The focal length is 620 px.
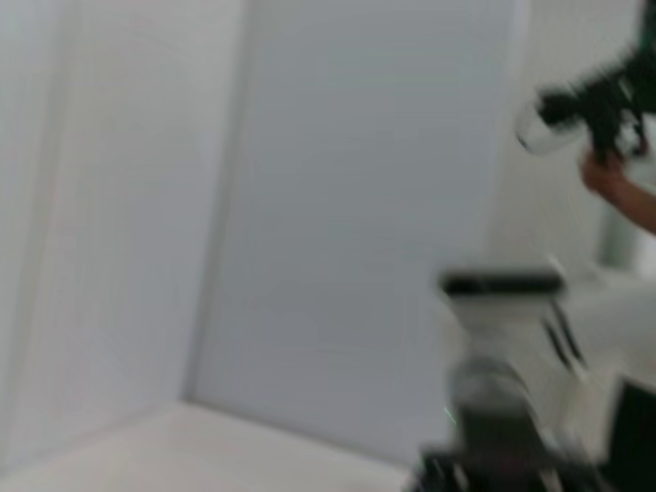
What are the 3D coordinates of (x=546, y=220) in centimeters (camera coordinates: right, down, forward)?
(61.3, -7.6, 170.8)

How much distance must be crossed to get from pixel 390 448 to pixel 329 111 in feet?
1.655

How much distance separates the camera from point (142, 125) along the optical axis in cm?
79.0

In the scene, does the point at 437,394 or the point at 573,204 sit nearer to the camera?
the point at 437,394

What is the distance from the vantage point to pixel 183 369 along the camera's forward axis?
996mm

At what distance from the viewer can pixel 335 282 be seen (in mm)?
934

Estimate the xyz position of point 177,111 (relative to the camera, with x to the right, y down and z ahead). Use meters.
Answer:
(-0.196, -0.188, 0.856)

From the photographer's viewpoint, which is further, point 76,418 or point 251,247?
point 251,247

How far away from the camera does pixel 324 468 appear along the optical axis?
0.856 metres

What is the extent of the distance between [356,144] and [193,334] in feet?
1.296

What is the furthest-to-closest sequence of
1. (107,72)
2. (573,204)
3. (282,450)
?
(573,204) > (282,450) > (107,72)

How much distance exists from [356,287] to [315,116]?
0.265m

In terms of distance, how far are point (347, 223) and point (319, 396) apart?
0.859ft

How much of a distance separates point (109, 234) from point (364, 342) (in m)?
0.392

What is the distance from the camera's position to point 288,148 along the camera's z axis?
94.8 cm

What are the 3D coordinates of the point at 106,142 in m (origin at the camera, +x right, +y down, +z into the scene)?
(-0.250, -0.123, 0.729)

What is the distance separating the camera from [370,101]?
0.920 meters

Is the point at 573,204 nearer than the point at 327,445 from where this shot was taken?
No

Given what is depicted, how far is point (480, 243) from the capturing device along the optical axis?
89.0 centimetres

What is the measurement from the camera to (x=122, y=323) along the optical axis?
2.699ft

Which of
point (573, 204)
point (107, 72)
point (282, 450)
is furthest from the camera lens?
point (573, 204)

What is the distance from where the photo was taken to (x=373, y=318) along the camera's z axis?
92.1 cm

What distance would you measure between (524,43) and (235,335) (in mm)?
606
